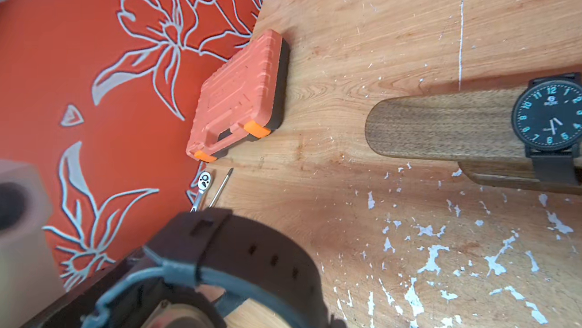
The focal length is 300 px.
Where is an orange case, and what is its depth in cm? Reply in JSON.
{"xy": [242, 97], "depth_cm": 54.4}
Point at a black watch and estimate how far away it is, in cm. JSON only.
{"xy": [554, 112], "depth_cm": 17.4}
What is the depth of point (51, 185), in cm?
54.1
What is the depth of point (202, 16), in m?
0.714
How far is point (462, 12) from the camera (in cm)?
35.0
